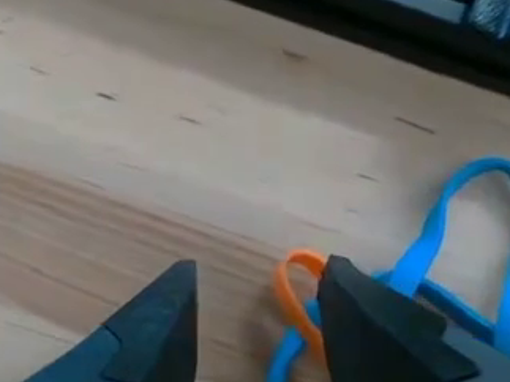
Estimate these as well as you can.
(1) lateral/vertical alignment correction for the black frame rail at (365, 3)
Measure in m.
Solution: right by 0.028 m, then up by 0.055 m
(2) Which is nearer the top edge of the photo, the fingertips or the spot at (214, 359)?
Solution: the fingertips
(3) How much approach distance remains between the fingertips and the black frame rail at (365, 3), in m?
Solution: 0.043 m
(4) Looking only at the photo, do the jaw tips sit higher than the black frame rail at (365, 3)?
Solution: no
